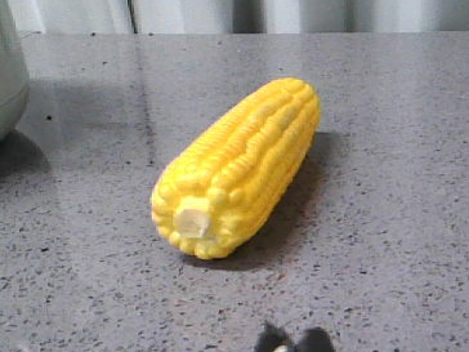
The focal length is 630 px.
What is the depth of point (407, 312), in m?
0.244
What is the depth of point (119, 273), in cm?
27.7
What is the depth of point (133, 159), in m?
0.386
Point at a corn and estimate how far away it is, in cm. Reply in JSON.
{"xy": [218, 192], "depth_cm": 25.4}
